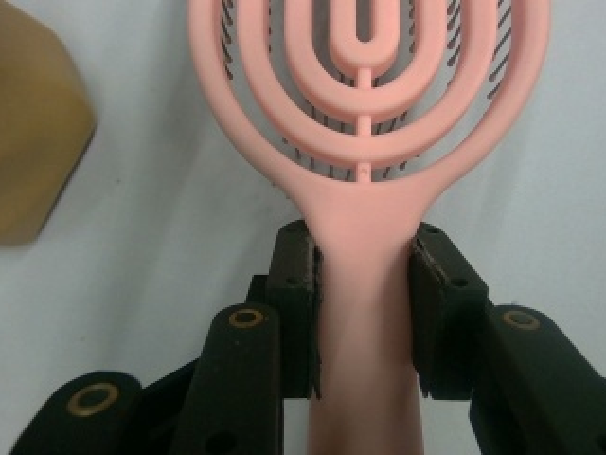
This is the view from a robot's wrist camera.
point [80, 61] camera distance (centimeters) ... 13.7
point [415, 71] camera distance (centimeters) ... 7.5
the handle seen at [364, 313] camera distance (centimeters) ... 7.5
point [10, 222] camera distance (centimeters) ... 11.3
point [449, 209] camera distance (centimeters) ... 12.5
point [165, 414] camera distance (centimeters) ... 6.4
